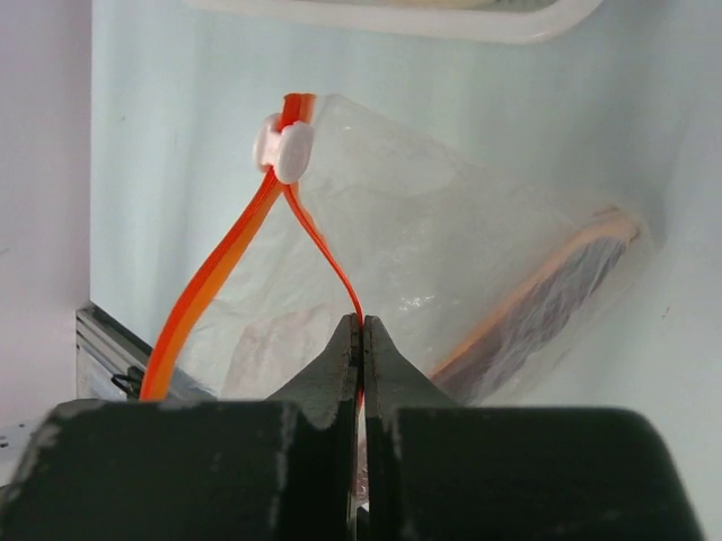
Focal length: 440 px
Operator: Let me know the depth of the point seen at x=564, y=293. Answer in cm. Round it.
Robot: 31
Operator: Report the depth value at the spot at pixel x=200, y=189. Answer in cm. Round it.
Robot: 55
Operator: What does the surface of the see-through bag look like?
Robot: It is clear, shiny and slightly wrinkled.
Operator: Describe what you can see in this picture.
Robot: A clear plastic zip bag with an orange seal and a white slider lies on a pale surface, with a dark, light-edged item inside it. Two black gripper fingers reach in from the bottom and meet at the bag's orange edge. Part of a white-rimmed container shows at the top.
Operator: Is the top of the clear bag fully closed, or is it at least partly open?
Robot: At least partly open
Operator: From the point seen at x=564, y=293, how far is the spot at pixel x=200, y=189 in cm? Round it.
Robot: 43
